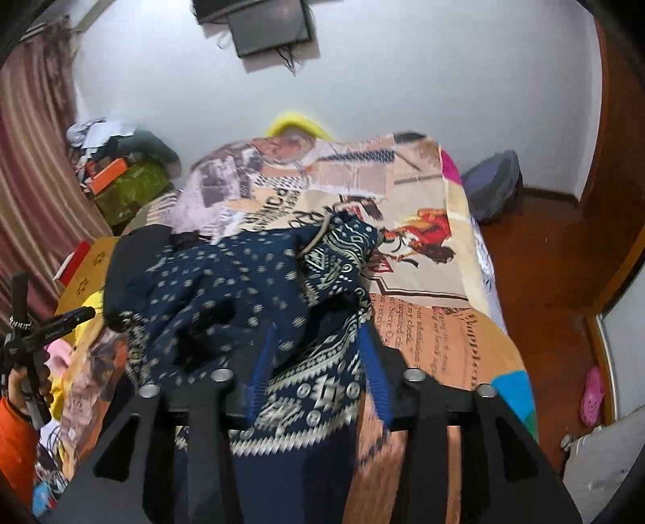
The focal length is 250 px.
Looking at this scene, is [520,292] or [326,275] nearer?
[326,275]

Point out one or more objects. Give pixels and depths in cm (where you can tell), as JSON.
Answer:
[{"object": "backpack", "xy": [495, 189], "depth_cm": 96.7}, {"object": "orange sleeve", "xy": [16, 443]}, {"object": "blanket", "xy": [423, 250], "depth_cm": 40.1}]

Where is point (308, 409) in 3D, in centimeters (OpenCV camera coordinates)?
(-0.5, 13.0, 20.0)

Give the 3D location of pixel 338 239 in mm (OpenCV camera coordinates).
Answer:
(31, -36, 320)

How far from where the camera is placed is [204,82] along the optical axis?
104.2 centimetres

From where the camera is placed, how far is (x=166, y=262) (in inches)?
15.61

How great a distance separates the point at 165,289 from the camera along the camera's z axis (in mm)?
351

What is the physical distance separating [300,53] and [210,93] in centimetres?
57.1

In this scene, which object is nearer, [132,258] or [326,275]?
[326,275]

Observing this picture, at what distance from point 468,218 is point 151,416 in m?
0.64

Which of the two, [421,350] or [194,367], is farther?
[194,367]

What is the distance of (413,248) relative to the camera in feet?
1.32

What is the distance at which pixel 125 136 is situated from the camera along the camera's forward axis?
1038mm

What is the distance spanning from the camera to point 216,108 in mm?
1171

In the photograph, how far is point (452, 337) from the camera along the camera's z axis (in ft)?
0.78

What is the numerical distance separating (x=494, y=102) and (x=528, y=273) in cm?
93.3

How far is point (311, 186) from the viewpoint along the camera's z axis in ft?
1.87

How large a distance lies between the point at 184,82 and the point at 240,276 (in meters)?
1.50
